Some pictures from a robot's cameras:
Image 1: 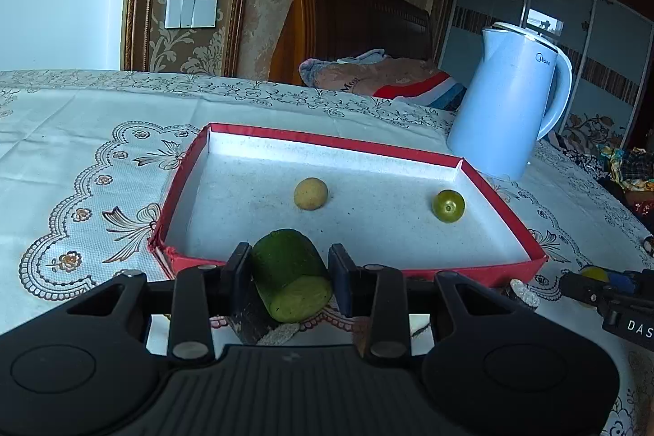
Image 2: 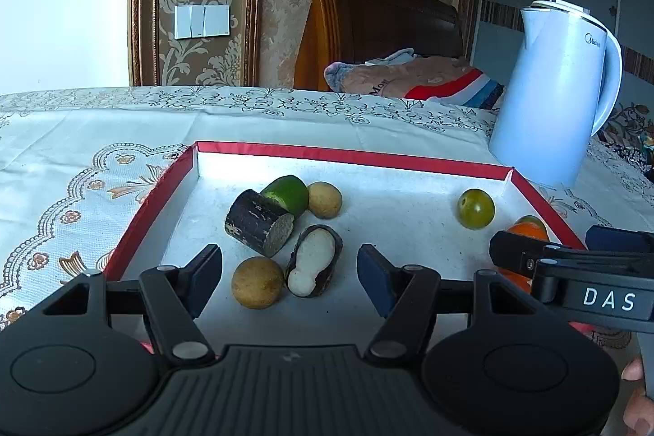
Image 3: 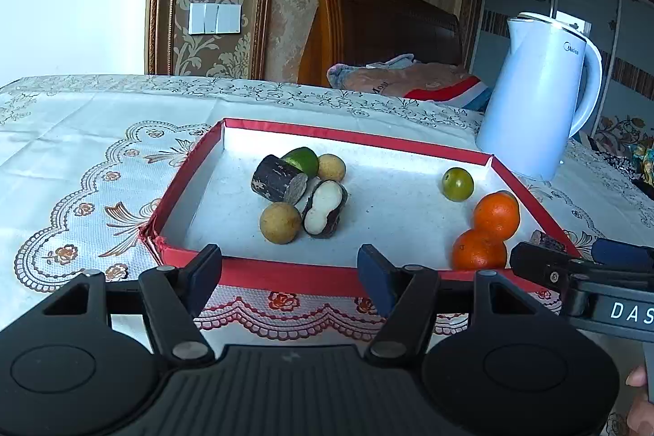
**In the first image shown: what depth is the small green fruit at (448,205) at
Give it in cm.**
30.4 centimetres.

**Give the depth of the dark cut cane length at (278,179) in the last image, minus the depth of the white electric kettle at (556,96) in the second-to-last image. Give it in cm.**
-5.6 centimetres.

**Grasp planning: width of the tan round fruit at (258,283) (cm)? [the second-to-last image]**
2.8 centimetres.

